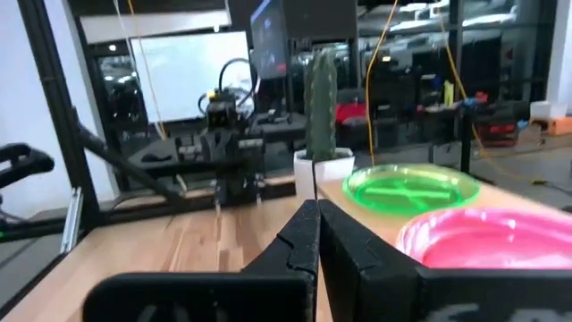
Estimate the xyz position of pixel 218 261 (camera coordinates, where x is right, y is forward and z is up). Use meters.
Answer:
(-0.133, 0.521, -0.180)

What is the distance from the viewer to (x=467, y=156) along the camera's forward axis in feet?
10.115

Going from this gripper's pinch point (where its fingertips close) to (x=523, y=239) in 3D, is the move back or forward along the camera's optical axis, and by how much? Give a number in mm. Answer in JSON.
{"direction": "forward", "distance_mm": 123}

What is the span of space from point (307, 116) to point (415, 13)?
392.4cm

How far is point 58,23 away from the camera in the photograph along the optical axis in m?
2.822

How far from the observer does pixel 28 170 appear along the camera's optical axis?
781 mm

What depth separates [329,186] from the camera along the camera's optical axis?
0.422 m

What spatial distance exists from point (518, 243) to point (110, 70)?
3.844 m

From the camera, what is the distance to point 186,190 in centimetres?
91.4

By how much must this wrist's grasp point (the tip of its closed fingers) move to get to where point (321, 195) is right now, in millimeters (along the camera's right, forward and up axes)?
(31, 311, -30)

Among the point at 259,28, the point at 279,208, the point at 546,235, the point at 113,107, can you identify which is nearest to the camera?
the point at 546,235

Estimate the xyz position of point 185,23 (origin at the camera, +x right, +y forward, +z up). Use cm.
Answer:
(-115.0, 309.9, 148.2)

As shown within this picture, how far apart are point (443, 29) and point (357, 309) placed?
181.28 inches

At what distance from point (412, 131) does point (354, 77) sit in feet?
3.594

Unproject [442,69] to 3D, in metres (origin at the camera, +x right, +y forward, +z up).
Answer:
(2.033, 3.897, 1.246)

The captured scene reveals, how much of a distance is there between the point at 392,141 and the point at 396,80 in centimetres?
166.3

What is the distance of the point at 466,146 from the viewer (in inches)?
120.14

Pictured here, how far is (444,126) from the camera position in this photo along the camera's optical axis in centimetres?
403.0

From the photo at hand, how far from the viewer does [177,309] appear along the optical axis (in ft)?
0.119

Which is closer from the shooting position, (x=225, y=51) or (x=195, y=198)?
(x=195, y=198)

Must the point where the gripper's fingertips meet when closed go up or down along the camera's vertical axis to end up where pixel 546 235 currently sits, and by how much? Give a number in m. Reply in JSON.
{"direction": "down", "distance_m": 0.041}

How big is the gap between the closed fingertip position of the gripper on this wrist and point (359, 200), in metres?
0.252

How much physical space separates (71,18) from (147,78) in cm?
97.4

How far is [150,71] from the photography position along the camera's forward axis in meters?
3.018

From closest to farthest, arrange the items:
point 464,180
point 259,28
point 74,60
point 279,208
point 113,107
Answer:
1. point 464,180
2. point 279,208
3. point 259,28
4. point 74,60
5. point 113,107

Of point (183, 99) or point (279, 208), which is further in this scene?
point (183, 99)

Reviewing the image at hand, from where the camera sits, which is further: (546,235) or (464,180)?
(464,180)
